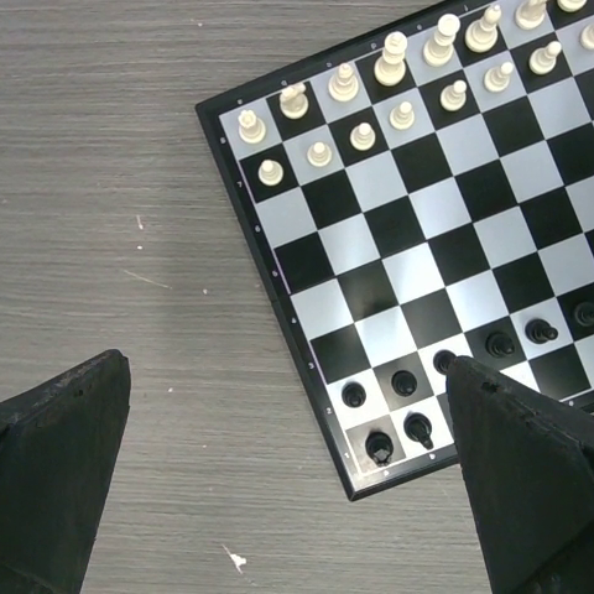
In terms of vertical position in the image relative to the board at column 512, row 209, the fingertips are further down.
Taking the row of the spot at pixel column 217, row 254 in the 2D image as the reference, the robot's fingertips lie below it.
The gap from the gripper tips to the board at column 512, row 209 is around 25.2 centimeters.
